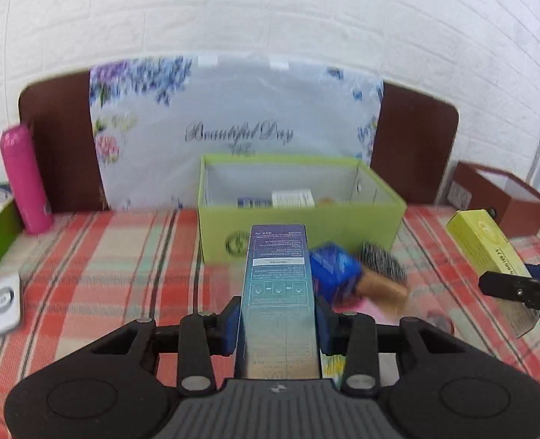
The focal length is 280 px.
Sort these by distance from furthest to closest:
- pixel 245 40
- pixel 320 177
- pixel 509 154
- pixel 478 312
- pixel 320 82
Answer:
pixel 509 154, pixel 320 177, pixel 320 82, pixel 245 40, pixel 478 312

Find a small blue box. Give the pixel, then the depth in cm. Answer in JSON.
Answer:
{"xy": [334, 270], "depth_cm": 29.6}

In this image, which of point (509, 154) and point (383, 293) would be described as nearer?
point (383, 293)

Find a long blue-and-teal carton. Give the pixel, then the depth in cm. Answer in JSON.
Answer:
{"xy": [278, 280], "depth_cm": 14.0}

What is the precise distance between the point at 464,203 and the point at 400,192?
177 millimetres

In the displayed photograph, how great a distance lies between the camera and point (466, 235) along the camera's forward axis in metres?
0.196

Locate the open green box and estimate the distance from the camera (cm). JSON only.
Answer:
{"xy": [350, 224], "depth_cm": 36.1}

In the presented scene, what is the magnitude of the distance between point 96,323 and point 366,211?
0.364 meters

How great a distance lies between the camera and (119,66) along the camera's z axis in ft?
1.119

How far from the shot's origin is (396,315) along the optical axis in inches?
11.91

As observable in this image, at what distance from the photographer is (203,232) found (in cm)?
32.9

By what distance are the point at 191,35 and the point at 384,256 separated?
1.432 ft

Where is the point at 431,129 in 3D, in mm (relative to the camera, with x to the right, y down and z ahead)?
(330, -190, 485)

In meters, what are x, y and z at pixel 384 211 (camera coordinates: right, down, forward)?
(0.155, -0.012, 0.358)

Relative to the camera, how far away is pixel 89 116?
363 millimetres

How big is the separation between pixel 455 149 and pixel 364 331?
65.2 centimetres

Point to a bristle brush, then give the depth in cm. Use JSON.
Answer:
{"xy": [385, 267], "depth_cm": 34.2}

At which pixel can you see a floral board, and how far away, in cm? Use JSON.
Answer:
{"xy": [236, 129], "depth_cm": 43.0}

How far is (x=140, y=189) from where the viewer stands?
0.454 meters

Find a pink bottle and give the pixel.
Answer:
(26,178)

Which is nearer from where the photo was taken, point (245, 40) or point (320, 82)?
point (245, 40)

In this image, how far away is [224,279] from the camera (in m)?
0.343

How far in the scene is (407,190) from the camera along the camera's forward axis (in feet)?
1.817
